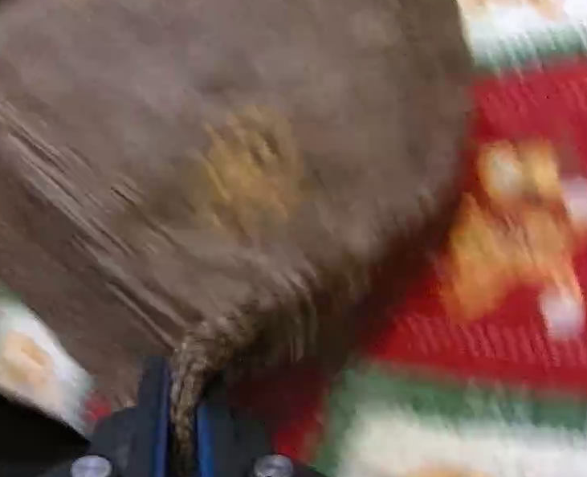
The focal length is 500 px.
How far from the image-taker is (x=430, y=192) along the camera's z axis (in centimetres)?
14.9

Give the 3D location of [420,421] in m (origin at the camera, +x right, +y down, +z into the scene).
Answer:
(0.046, 0.061, 0.158)

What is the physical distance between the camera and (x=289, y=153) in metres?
0.16

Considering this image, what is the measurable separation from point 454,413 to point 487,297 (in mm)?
41

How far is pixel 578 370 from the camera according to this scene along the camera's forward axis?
0.476 feet

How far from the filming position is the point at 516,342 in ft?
0.51

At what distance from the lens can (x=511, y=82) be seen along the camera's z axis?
0.18m

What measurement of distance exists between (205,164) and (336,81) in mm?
55

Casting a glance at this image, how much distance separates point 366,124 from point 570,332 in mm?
100

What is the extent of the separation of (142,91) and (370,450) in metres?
0.16

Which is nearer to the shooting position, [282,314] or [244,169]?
[282,314]

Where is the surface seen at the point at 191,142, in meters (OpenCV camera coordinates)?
(-0.036, -0.035, 0.172)

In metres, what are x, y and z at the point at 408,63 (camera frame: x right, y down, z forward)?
(0.043, -0.061, 0.164)

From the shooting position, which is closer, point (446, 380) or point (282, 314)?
point (282, 314)

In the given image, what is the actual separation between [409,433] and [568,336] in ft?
0.21

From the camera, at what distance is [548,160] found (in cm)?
16.6

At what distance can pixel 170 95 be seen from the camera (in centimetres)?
18.5

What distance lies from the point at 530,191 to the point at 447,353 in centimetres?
6.5

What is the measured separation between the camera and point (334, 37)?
0.17m

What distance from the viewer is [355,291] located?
0.467 ft

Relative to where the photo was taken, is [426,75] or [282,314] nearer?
[282,314]
